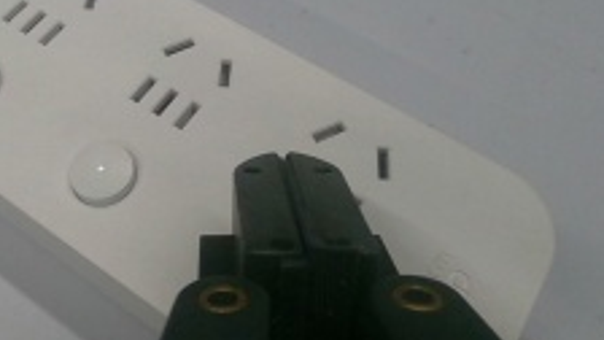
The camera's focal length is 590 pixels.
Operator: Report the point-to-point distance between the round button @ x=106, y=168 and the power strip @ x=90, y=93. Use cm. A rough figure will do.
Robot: 2cm.
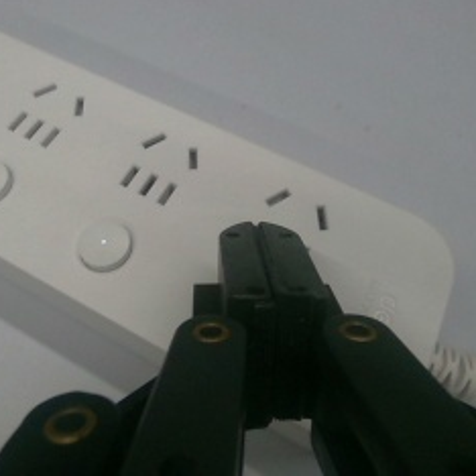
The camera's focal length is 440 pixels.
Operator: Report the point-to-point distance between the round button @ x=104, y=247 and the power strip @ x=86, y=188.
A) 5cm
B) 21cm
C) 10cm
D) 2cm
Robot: D
